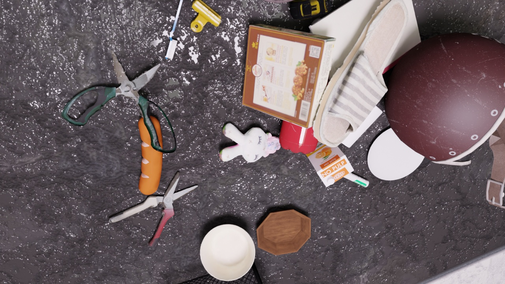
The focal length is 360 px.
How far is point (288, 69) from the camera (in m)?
0.59
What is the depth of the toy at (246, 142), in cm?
71.0
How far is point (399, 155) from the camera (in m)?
0.78
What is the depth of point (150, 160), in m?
0.67
